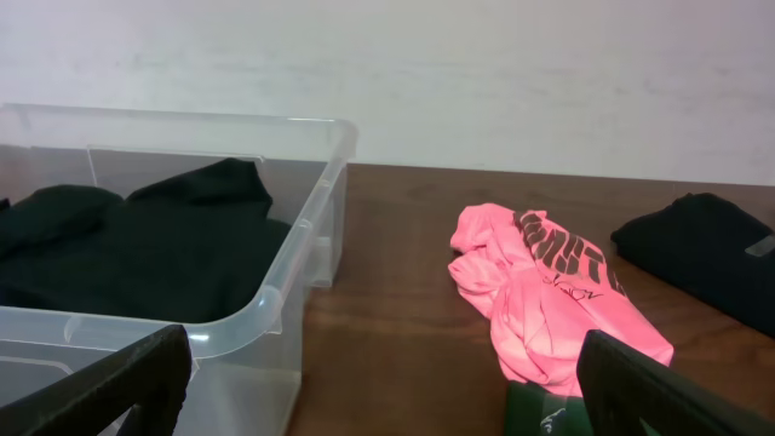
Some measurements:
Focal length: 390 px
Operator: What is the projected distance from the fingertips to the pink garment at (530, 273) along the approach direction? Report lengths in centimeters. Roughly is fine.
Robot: 21 centimeters forward.
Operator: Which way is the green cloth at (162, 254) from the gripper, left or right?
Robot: Left, no doubt.
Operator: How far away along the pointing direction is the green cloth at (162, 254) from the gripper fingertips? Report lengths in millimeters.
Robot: Approximately 191 millimeters.
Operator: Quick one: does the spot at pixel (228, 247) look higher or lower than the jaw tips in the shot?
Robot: The spot at pixel (228, 247) is higher in the shot.
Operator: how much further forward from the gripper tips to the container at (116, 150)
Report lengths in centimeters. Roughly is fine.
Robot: Approx. 32 centimeters.
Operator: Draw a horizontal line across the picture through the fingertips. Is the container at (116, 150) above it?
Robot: Yes.
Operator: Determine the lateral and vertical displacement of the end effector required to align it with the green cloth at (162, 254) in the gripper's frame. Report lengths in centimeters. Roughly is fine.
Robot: Shift 17 centimeters to the left and 8 centimeters down.
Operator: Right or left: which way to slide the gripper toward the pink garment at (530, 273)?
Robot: Should be right.
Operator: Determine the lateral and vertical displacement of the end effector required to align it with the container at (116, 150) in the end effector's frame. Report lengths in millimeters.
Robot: The in-plane displacement from the gripper axis to the container at (116, 150) amounts to 276 millimeters to the left and 33 millimeters down.
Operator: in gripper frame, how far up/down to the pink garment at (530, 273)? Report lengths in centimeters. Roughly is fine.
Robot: The gripper should go 11 centimeters down.
